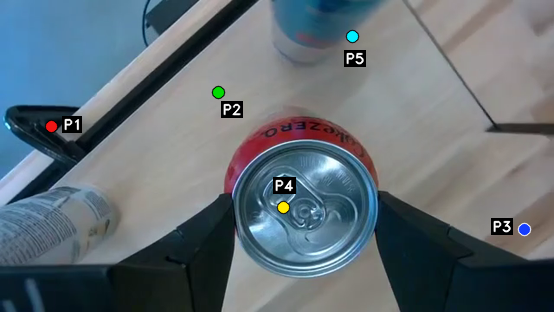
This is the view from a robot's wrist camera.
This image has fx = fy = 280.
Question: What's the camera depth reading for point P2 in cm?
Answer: 21.9 cm.

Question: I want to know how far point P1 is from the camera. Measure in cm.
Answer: 24.8 cm.

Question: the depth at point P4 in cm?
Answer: 10.1 cm.

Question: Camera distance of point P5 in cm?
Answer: 21.5 cm.

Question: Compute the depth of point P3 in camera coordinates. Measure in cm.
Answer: 28.9 cm.

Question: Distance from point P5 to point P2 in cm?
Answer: 11.2 cm.

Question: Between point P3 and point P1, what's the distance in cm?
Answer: 47.2 cm.

